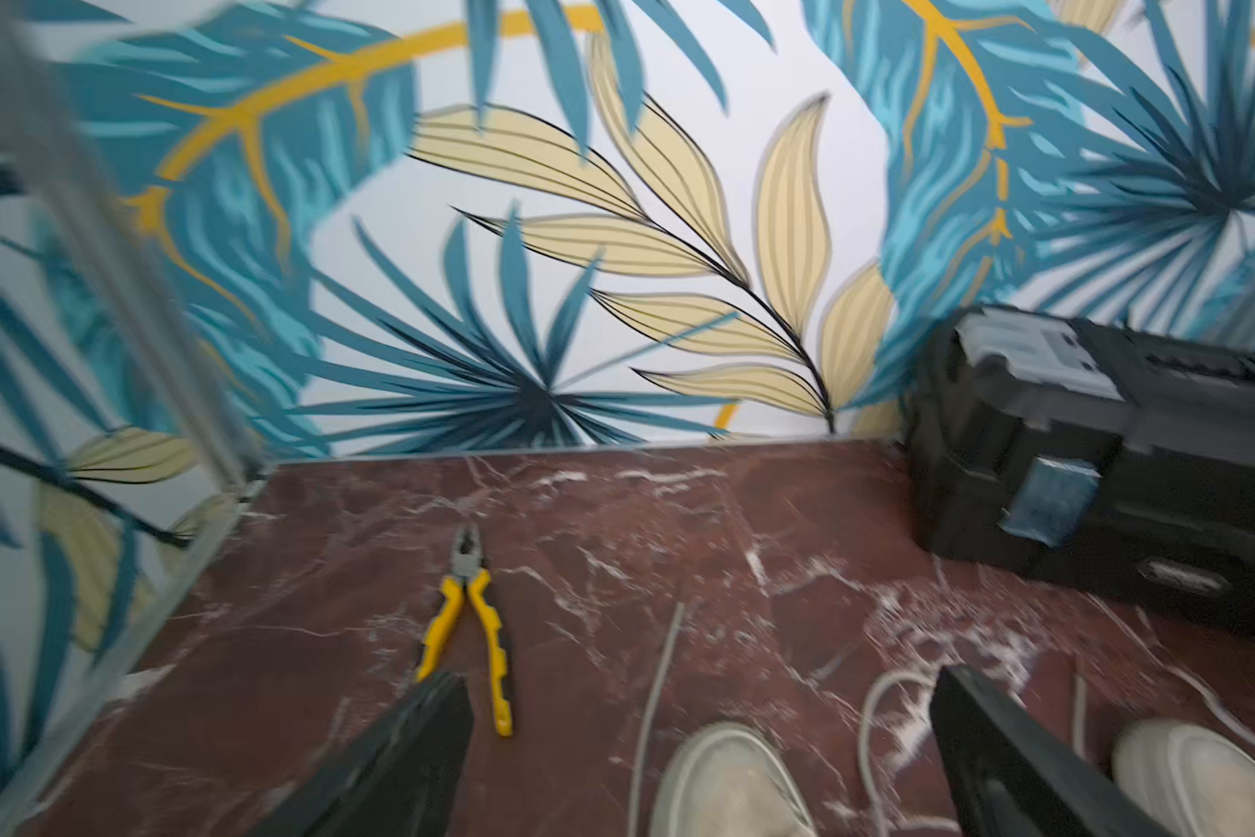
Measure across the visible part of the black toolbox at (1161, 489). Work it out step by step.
Physical size ≈ 23.3 cm
Edges: (1138, 603), (1191, 343)
Size in pixels = √((1191 − 1138)² + (603 − 343)²) = 265 px
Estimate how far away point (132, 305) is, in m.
0.406
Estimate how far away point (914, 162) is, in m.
0.481
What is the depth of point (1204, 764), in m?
0.308
